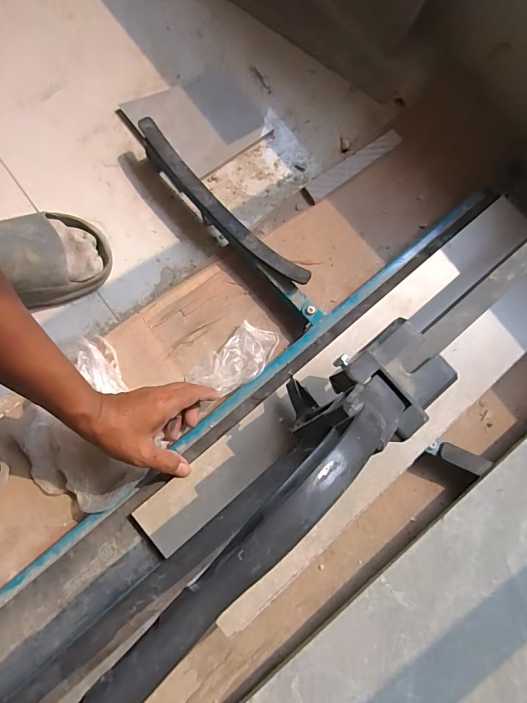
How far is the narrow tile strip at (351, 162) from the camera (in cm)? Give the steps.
Edge pixels: (307, 196), (397, 132)
True size ~ 15.1 cm
Apparent size = sqrt((397 - 307)**2 + (196 - 132)**2) = 110 px
Focal length ~ 410 px
Distance from the camera = focal length * true size / apparent size = 410 * 15.1 / 110 = 56.3 cm
